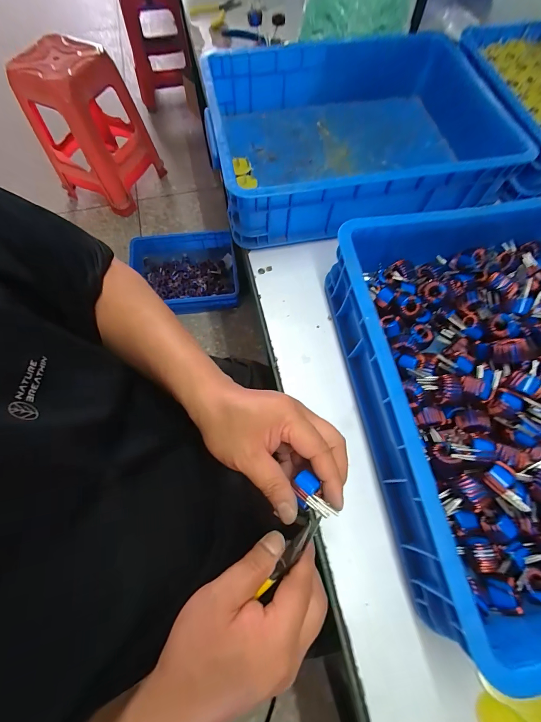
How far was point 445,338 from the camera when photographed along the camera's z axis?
39.4cm

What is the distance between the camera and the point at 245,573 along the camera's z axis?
230 millimetres

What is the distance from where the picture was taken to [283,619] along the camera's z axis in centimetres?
20.9

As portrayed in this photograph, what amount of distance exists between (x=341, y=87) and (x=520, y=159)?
1.165 feet

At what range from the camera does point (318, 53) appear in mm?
511

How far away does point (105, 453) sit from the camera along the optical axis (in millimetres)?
224

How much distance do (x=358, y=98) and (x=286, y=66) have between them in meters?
0.161

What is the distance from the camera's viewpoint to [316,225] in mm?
443

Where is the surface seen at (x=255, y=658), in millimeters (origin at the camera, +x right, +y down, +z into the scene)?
(-9, 187, 198)

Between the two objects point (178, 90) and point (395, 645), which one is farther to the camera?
point (178, 90)

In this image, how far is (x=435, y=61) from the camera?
0.542 m

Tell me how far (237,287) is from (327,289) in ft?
2.954

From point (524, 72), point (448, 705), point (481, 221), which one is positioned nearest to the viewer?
point (448, 705)

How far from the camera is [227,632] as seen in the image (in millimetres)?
204

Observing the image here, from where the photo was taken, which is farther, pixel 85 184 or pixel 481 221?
pixel 85 184

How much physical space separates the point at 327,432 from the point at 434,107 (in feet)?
2.196

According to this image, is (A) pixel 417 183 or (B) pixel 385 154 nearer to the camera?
(A) pixel 417 183

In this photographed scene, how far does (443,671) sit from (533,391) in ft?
0.898

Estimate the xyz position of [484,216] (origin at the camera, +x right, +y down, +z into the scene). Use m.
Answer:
(0.267, -0.181, 0.379)

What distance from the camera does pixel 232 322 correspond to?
127.9cm

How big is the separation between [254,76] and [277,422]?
60.3cm

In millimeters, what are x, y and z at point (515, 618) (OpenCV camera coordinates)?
(211, 221, 267)

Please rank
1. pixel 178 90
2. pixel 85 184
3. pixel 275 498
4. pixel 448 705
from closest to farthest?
pixel 275 498, pixel 448 705, pixel 85 184, pixel 178 90
